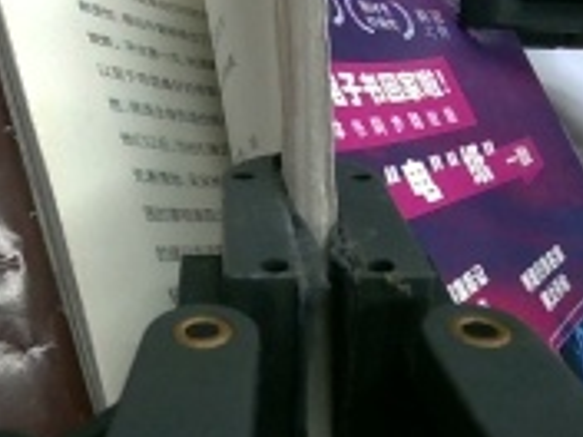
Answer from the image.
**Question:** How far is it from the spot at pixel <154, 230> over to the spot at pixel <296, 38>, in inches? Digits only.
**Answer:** 1.4

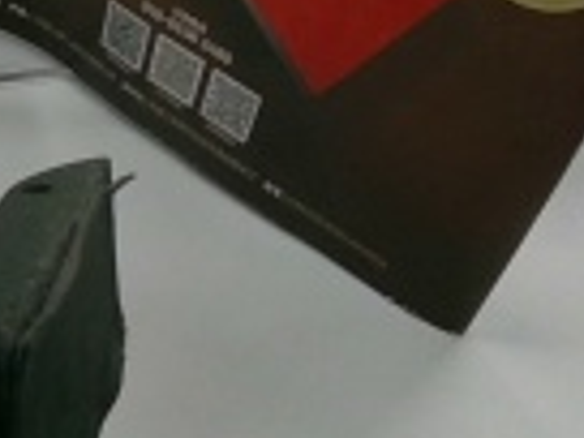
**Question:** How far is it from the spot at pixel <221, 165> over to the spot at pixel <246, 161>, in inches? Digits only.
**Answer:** 0.4

